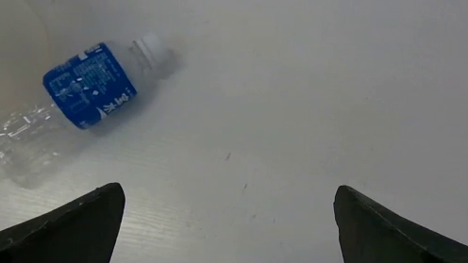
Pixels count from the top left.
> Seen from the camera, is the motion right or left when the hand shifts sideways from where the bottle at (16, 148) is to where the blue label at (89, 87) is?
right
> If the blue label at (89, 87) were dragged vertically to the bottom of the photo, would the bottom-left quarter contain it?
yes
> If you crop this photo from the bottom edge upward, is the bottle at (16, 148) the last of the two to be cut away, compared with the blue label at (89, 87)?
no
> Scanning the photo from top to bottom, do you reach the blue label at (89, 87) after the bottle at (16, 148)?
no
